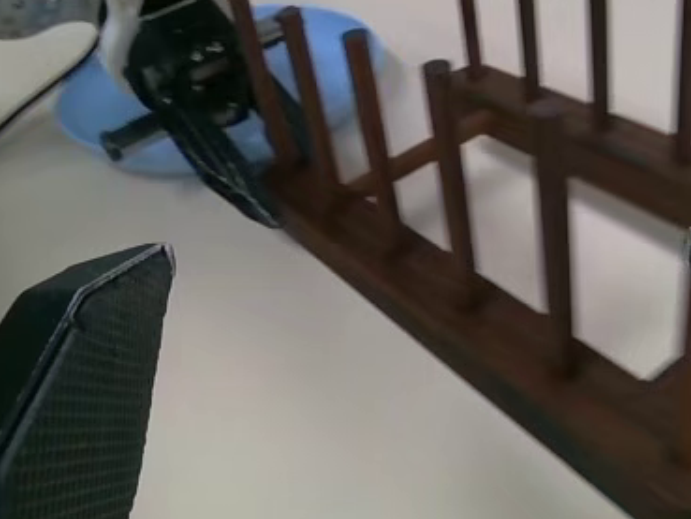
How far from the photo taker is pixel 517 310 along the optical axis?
0.256 meters

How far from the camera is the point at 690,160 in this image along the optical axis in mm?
297

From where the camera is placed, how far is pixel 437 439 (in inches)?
9.19

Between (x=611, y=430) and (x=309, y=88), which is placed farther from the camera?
(x=309, y=88)

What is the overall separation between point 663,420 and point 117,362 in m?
0.179

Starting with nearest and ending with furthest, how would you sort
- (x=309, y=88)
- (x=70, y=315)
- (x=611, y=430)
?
(x=70, y=315), (x=611, y=430), (x=309, y=88)

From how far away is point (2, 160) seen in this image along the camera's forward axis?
42.0 cm

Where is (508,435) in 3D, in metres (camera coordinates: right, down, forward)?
(0.051, 0.055, 0.232)

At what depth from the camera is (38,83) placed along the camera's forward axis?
501 millimetres

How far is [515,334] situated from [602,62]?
0.144 meters

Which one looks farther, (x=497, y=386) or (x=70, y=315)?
(x=497, y=386)

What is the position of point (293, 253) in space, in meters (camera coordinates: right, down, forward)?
(-0.022, -0.002, 0.313)

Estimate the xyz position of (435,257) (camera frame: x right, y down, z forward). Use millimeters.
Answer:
(35, -1, 287)

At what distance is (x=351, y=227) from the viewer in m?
0.307

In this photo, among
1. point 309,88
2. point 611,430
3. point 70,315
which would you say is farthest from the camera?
point 309,88

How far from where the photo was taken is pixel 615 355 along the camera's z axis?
0.248 m

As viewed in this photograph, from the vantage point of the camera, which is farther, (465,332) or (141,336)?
(465,332)

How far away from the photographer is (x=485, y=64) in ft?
1.306

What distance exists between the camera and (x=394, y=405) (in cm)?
24.6

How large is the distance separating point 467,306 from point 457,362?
20 millimetres

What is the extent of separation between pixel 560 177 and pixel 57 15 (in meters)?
0.285

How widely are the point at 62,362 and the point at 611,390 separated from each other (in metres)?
0.190

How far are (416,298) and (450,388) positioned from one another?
0.117 feet
